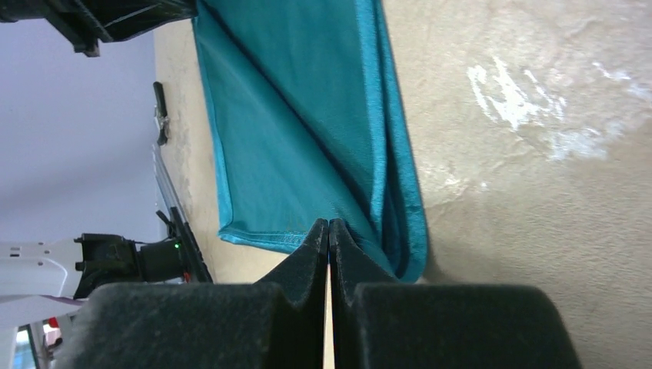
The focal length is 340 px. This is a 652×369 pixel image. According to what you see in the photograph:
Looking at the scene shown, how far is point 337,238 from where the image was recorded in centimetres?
11.4

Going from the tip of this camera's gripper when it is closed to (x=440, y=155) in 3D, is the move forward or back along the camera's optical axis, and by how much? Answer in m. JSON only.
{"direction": "back", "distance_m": 0.029}

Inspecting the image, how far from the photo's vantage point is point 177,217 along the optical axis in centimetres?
56.3

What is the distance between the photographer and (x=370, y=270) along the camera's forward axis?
0.087 metres

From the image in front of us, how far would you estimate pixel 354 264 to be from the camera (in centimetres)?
9.1

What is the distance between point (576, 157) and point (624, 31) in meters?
0.030

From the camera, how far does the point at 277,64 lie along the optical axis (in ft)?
0.679

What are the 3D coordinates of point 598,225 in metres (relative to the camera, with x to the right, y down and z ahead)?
(0.068, 0.009, 0.084)

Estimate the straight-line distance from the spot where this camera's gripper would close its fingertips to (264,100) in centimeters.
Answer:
10.7

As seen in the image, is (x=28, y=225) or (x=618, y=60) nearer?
(x=618, y=60)

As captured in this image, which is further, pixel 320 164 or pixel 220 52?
pixel 220 52

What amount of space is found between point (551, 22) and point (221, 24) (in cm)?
25.9

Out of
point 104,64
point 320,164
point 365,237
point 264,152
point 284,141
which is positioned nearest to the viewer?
point 365,237

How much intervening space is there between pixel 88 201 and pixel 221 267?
19.42 inches

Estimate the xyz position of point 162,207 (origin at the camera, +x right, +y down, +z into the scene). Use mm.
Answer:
(-370, 39, 723)

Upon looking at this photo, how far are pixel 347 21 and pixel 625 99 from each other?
10.9 centimetres

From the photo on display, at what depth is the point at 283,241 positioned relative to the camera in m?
0.233

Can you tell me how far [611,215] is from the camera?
0.082m

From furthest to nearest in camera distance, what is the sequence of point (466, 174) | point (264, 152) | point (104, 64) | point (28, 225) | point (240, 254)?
1. point (28, 225)
2. point (104, 64)
3. point (240, 254)
4. point (264, 152)
5. point (466, 174)

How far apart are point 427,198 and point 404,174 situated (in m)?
0.013

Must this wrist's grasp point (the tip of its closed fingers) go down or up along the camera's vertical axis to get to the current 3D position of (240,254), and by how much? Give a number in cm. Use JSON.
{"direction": "down", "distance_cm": 4.8}

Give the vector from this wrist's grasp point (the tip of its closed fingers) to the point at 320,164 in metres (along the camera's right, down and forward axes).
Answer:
(-0.005, -0.029, 0.027)

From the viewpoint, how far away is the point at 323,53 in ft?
0.548

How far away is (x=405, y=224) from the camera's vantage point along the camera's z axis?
13.7 cm

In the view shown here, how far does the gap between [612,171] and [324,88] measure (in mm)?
125

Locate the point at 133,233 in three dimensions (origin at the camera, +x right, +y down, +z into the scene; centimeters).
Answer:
(-48.2, 10.4, 80.3)
